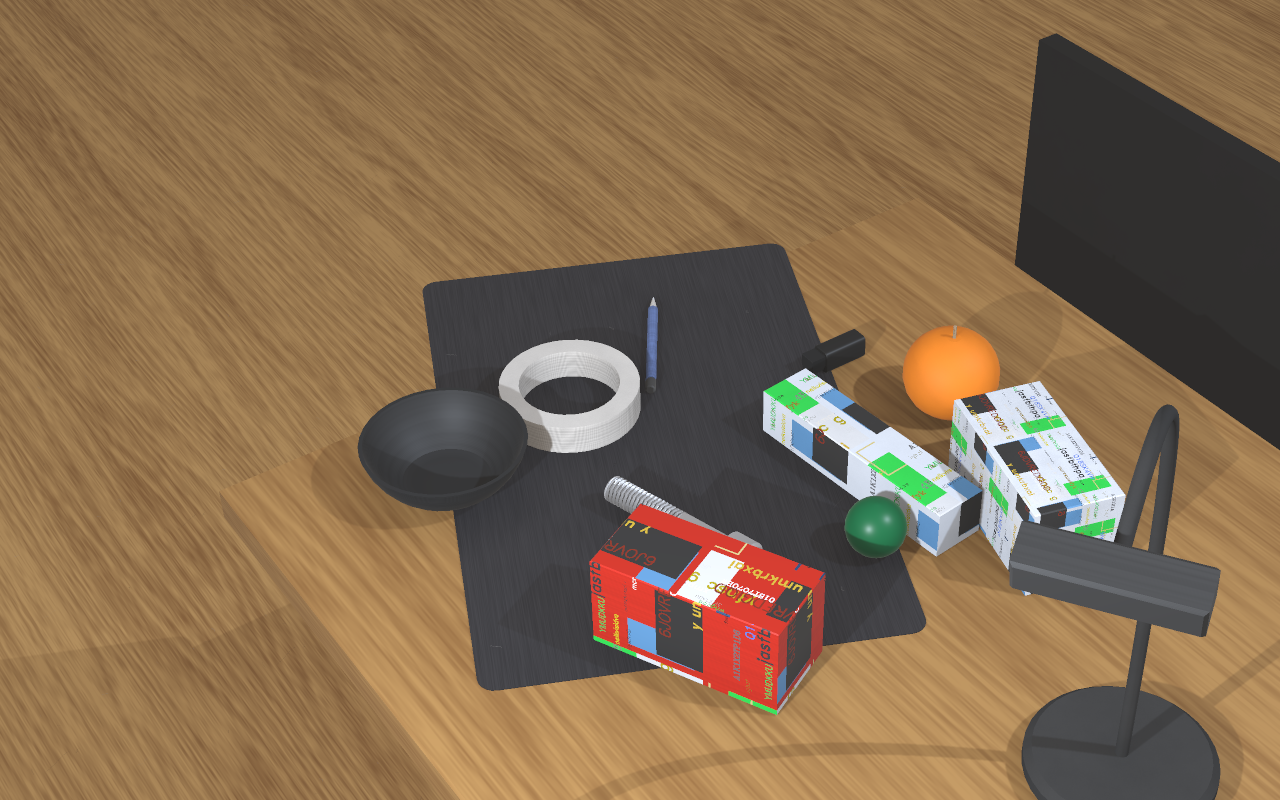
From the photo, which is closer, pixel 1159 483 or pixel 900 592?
pixel 1159 483

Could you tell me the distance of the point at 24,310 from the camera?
3266 mm

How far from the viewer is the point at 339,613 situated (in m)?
1.412

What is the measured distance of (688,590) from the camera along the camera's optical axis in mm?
1316

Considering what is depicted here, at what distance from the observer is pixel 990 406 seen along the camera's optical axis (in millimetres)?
1451

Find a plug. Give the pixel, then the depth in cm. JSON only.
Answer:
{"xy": [834, 352], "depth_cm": 159.2}

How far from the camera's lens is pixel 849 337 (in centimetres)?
160.4

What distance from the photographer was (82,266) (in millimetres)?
3355

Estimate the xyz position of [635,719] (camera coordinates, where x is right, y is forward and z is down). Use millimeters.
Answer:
(-3, 1331, 204)

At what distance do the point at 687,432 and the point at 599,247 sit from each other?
6.014 feet

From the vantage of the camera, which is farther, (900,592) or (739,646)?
(900,592)

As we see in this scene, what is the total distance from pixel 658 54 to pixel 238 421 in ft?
3.974

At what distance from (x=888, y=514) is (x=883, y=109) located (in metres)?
2.343

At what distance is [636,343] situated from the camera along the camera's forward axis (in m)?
1.636

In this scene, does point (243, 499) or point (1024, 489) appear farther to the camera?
point (243, 499)

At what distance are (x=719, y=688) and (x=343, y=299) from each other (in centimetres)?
202.1

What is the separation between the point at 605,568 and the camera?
1.335 meters

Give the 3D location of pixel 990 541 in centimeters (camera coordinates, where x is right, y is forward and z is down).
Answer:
(24.3, 144.8, 9.8)
